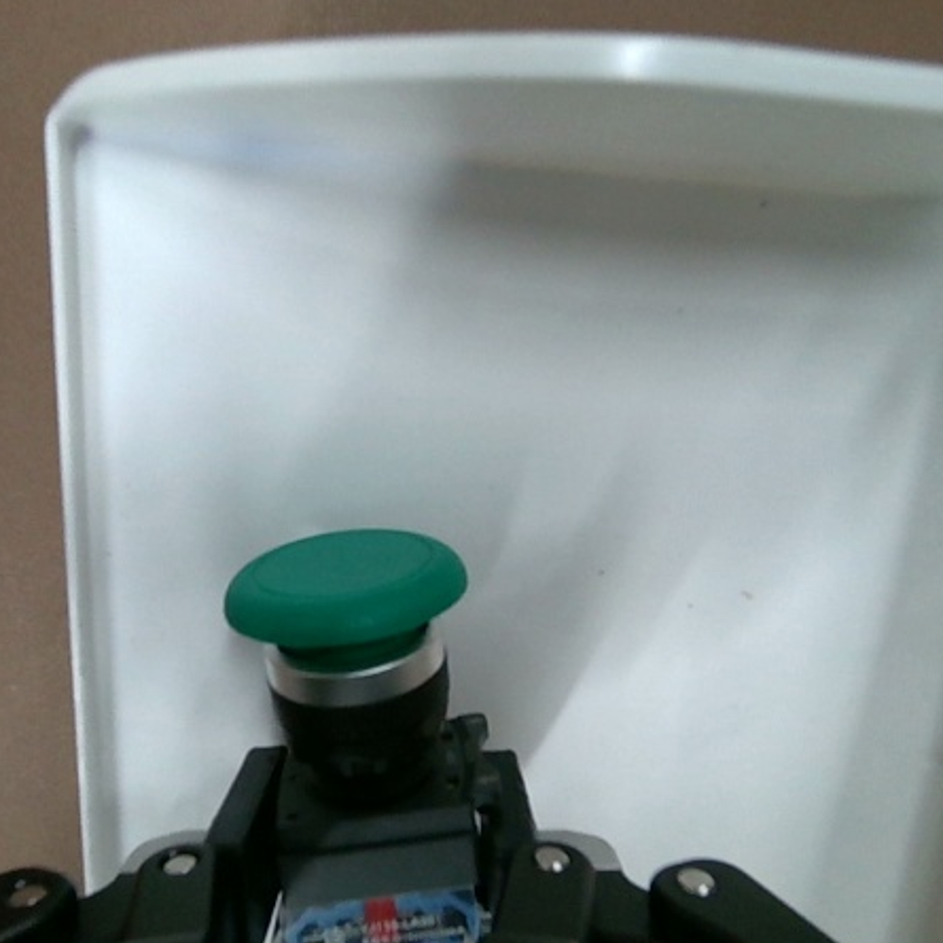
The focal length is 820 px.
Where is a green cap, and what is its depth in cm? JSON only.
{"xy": [344, 598], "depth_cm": 12.5}
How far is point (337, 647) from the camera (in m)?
0.127
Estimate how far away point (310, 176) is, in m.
0.140
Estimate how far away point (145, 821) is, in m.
0.156
